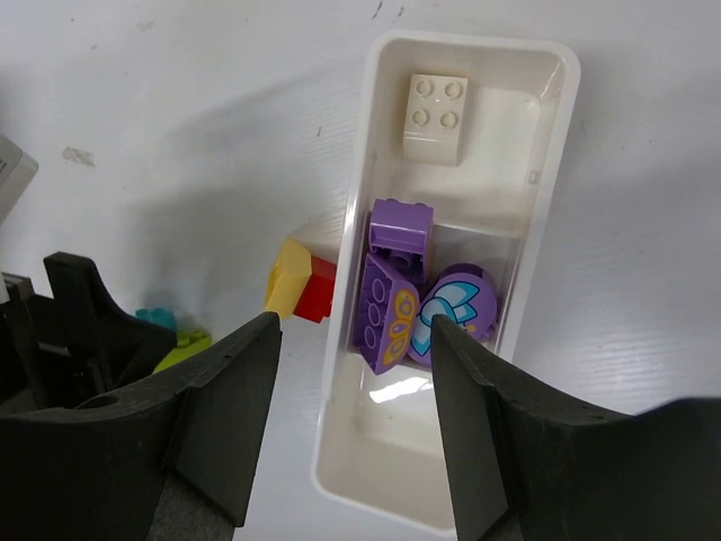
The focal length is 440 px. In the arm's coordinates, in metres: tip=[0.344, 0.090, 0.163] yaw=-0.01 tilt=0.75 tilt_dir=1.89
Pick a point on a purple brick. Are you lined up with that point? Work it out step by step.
Purple brick: at (386, 309)
Going straight down, the gripper lands at: (407, 278)
Error right in the picture ≈ -0.010 m
Error up in the picture ≈ -0.016 m
Picture right, in the arm's axes = (cos(yaw), sin(yaw)) = (cos(-0.01), sin(-0.01)) = (1.000, -0.010)
Picture up, in the arm's axes = (-sin(yaw), cos(yaw)) = (0.010, 1.000)
Move = error right * picture right + error up * picture up = -0.010 * (1.000, -0.010) + (-0.016) * (0.010, 1.000) = (-0.010, -0.016) m
New position = tip + move = (0.344, 0.090) + (-0.010, -0.016) = (0.334, 0.074) m
Distance to move = sqrt((-0.010)^2 + (-0.016)^2) = 0.019 m
Lined up (within 0.02 m)? 0.019 < 0.02, so yes
